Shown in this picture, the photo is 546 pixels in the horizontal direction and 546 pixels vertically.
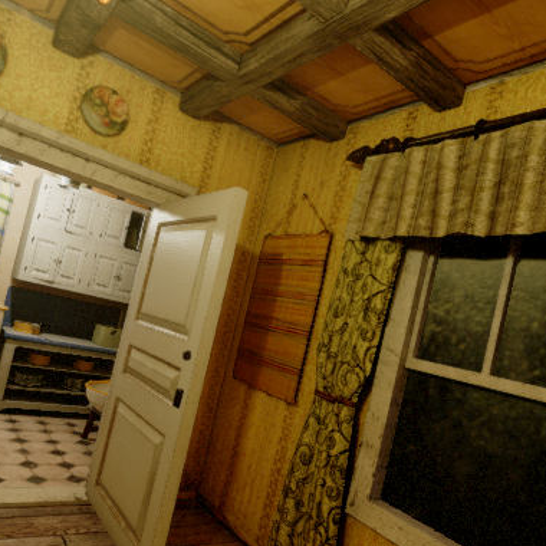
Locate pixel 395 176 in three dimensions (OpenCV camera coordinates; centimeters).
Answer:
(65, -51, 254)

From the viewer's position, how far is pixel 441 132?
2393 mm

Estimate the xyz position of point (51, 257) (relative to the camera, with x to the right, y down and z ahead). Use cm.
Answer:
(-234, -14, 478)

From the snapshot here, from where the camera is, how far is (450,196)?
223 cm

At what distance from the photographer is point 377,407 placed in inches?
94.0

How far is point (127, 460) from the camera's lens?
8.69ft

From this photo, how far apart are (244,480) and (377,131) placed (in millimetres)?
2470

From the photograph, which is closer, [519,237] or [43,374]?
[519,237]

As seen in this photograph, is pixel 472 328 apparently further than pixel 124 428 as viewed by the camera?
No

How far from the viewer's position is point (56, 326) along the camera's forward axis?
5275 mm

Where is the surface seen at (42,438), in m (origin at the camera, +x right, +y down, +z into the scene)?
(-2.10, 1.52, 4.00)

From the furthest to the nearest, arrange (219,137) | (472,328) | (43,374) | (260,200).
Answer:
(43,374)
(260,200)
(219,137)
(472,328)

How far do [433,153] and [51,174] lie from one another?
4.40 meters

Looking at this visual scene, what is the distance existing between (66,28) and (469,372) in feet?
9.06

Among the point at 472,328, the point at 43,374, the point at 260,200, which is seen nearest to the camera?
the point at 472,328

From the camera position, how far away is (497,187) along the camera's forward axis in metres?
2.06

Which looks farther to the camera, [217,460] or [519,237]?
[217,460]

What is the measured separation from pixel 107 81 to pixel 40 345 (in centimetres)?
286

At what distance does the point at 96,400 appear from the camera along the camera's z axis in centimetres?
395

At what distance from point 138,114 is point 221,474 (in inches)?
103

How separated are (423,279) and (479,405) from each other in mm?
697

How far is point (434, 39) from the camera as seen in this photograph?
225 centimetres

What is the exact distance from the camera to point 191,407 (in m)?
2.29
